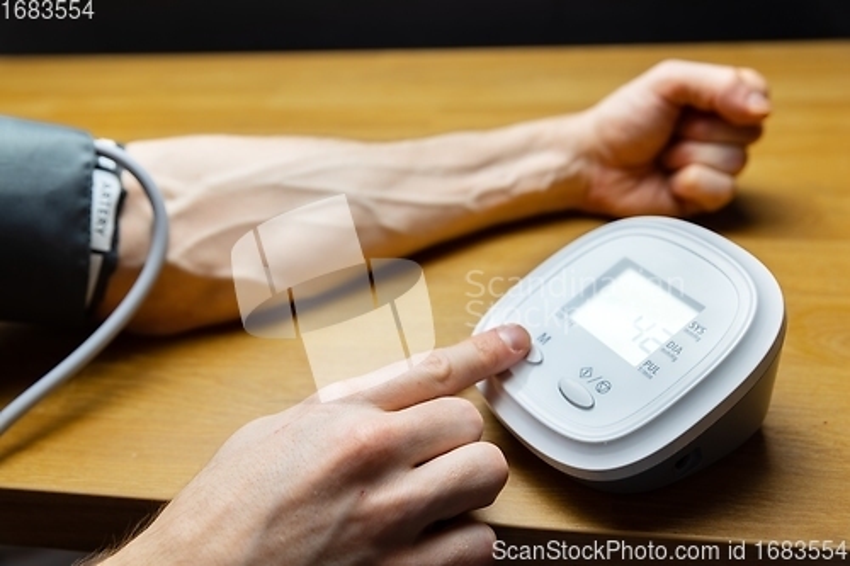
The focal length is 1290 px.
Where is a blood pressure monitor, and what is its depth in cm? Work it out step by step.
Position in the image: (640, 354)
Endpoints: (507, 425), (776, 283)
Apparent span = √((776 - 507)² + (425 - 283)²) = 304 px
Actual span ≈ 12.6 cm
Distance from the camera = focal length · actual span / apparent span = 1290 · 12.6 / 304 = 53.5 cm
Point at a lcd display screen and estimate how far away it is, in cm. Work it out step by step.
Position in the image: (633, 313)
Endpoints: (573, 311), (696, 315)
Apparent span = √((696 - 573)² + (315 - 311)²) = 123 px
Actual span ≈ 5.2 cm
Distance from the camera = focal length · actual span / apparent span = 1290 · 5.2 / 123 = 54.5 cm
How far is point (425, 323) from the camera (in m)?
0.626
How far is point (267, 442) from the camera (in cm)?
51.8
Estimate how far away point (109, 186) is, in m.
0.623
